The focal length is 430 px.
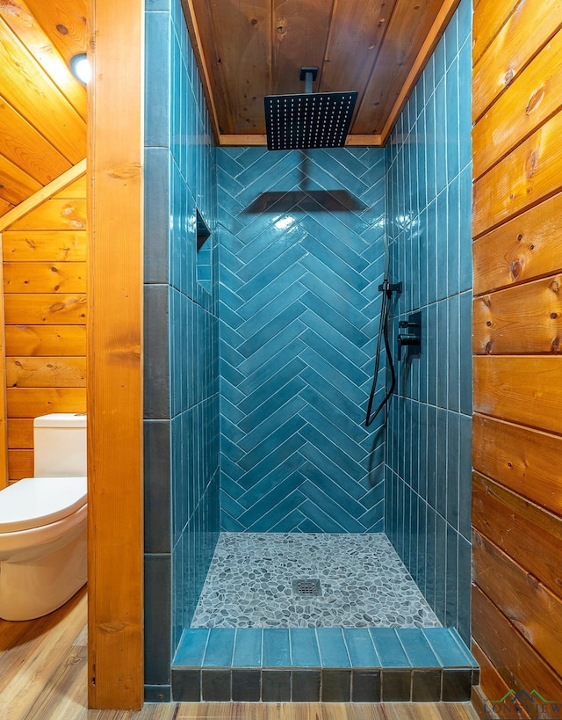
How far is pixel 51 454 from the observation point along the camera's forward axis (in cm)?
224

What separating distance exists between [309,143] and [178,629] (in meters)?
2.10

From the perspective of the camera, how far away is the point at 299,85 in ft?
6.69

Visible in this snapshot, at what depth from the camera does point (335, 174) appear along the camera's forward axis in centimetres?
245

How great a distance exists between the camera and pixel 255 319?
2443mm

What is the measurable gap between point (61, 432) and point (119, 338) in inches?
50.9

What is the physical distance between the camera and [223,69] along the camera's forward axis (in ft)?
6.21

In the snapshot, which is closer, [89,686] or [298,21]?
[89,686]

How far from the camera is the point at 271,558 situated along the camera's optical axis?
2.11m

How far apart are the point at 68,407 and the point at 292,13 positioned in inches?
84.0

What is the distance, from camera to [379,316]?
8.02 feet

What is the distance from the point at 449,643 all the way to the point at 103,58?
83.4 inches

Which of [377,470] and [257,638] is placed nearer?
[257,638]

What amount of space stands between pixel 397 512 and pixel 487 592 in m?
0.95

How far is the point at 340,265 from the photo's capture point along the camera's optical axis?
2434 mm

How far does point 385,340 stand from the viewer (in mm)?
2150

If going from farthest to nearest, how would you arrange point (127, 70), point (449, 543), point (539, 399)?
1. point (449, 543)
2. point (127, 70)
3. point (539, 399)

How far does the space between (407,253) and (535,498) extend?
1313 millimetres

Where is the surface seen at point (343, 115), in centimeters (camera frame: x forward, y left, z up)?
(184, -27, 105)

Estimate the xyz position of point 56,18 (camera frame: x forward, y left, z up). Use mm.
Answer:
(1526, 803, 1219)

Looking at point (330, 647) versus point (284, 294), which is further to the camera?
point (284, 294)

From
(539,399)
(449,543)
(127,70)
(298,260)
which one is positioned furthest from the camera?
(298,260)

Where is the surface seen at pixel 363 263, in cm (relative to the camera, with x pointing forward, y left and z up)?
(244, -47, 55)
